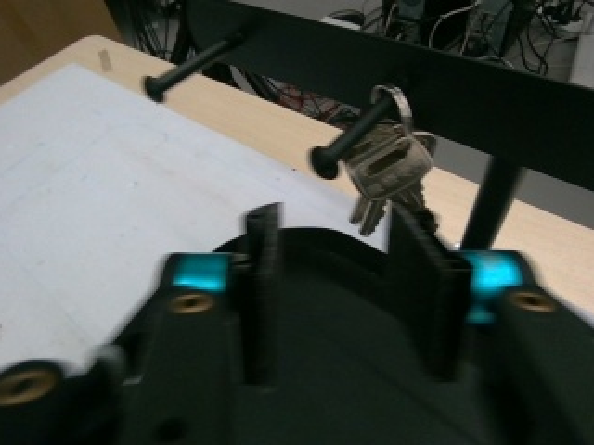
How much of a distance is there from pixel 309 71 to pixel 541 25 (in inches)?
71.50

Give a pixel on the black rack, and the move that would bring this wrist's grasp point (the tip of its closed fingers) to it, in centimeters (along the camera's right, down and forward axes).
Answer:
(474,91), offset (3.7, -3.9, -1.1)

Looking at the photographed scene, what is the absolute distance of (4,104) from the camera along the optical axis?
1.622 ft

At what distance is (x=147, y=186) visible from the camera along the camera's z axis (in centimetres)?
37.0

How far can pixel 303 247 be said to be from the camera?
0.29 meters

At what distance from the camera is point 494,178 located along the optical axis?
12.4cm

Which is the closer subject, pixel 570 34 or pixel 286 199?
pixel 286 199

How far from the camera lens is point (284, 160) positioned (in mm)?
393

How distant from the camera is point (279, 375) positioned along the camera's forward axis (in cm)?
25.0

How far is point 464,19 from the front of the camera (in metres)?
1.42

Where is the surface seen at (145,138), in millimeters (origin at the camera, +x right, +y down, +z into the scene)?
(-156, -87, 414)

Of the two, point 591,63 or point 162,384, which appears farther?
point 591,63

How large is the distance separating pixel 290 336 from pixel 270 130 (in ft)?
0.77

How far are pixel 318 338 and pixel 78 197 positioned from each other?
10.44 inches

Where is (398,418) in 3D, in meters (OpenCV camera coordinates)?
(0.057, 0.110, 0.227)

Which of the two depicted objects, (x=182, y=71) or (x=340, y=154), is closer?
(x=340, y=154)

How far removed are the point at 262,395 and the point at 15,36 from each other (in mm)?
1875

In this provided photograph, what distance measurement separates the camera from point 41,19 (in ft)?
5.18
